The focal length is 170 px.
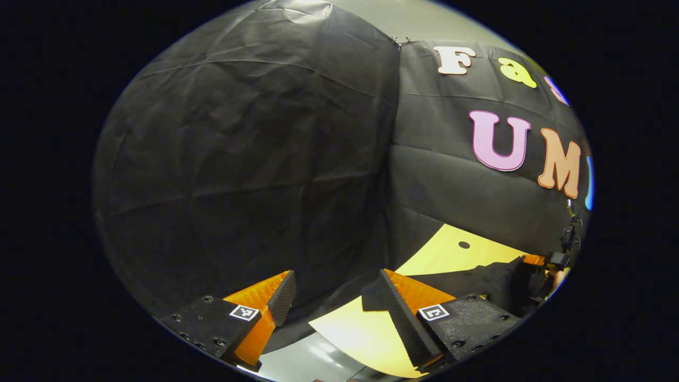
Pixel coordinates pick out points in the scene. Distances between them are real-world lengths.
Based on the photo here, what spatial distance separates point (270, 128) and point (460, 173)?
2.727 feet

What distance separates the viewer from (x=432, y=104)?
0.72 metres

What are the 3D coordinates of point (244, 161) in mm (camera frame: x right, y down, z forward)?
(-218, -81, 333)

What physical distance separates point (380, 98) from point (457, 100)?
0.44m

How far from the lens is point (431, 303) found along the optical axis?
72 mm

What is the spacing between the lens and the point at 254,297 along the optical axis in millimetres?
81

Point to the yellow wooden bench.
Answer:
(366, 334)

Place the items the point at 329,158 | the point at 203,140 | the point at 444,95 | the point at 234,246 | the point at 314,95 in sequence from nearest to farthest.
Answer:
the point at 203,140 < the point at 234,246 < the point at 314,95 < the point at 329,158 < the point at 444,95

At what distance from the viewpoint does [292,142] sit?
0.42 m

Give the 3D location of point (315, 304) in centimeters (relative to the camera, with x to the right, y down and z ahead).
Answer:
(-13.0, 68.8, 71.2)

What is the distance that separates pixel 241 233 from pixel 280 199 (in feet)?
0.49

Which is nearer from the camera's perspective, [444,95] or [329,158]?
[329,158]

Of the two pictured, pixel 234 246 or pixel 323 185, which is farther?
pixel 323 185

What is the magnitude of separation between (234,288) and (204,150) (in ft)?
1.49

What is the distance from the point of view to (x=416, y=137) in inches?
32.44

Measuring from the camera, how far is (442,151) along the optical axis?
73.0 cm

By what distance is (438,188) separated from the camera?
76.5 centimetres

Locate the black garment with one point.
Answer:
(477, 281)

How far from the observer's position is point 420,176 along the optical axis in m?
0.83
